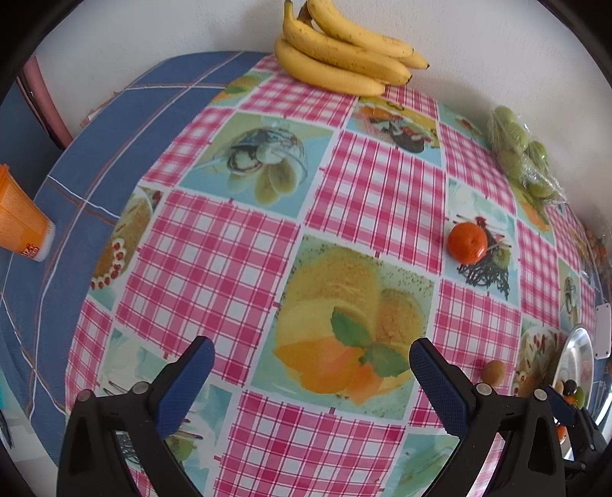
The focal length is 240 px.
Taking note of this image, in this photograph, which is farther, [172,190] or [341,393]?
[172,190]

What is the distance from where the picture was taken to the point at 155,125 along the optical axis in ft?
0.682

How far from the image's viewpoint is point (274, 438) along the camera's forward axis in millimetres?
130

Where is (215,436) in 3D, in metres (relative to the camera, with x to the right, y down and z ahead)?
(-0.067, 0.118, 0.125)

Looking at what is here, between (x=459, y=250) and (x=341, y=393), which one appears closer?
(x=341, y=393)

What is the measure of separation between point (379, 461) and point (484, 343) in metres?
0.137

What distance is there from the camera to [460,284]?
179 millimetres

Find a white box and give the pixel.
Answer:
(603, 329)

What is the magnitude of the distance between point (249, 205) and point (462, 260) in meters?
0.186

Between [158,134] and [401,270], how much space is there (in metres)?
0.300

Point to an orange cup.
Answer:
[19,218]

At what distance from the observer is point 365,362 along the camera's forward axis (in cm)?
15.3

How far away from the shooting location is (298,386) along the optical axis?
0.144 meters

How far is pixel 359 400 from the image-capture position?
0.144m

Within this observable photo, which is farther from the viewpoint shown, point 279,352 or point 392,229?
point 392,229

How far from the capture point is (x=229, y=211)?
17.7 cm

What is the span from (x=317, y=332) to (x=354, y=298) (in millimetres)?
36

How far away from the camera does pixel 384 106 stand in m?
0.249

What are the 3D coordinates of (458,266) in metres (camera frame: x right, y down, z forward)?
(0.135, -0.003, 0.184)
